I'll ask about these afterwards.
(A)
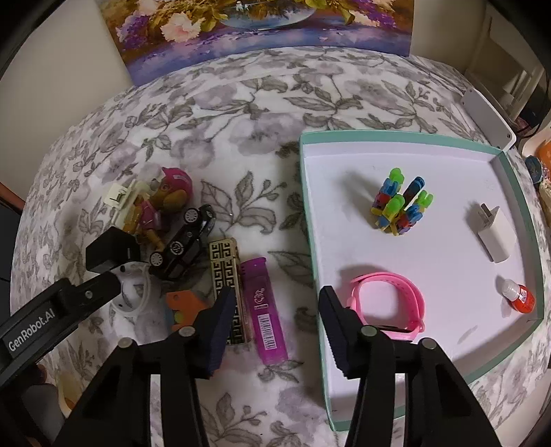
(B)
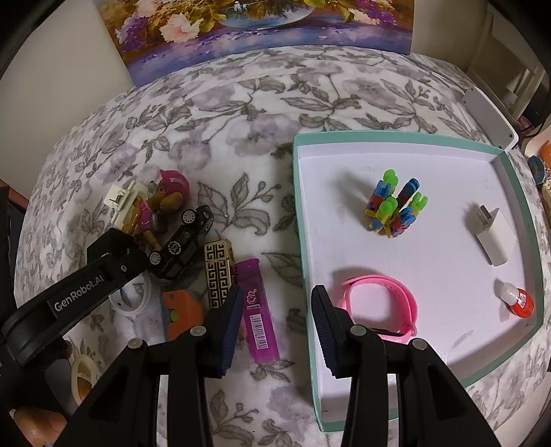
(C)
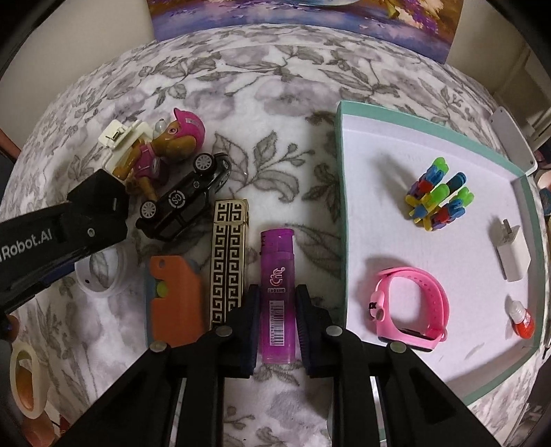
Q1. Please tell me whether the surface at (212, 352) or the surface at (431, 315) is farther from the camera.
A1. My answer is the surface at (431, 315).

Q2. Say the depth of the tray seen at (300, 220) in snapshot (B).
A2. 14.7 cm from the camera.

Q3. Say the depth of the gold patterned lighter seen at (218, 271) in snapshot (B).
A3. Depth: 15.3 cm.

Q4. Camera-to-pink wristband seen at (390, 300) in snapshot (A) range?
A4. 13.8 cm, roughly.

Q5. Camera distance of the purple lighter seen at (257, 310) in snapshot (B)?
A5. Around 14.4 cm.

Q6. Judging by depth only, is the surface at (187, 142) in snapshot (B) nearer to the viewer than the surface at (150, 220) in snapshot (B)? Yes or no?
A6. No

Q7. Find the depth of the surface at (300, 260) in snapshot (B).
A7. 16.3 cm.

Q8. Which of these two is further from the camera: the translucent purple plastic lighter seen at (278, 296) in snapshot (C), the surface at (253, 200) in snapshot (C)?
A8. The surface at (253, 200) in snapshot (C) is more distant.

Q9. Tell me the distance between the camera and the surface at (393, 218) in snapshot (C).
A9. About 13.4 cm from the camera.

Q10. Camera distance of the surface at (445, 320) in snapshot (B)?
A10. 12.3 cm or so.

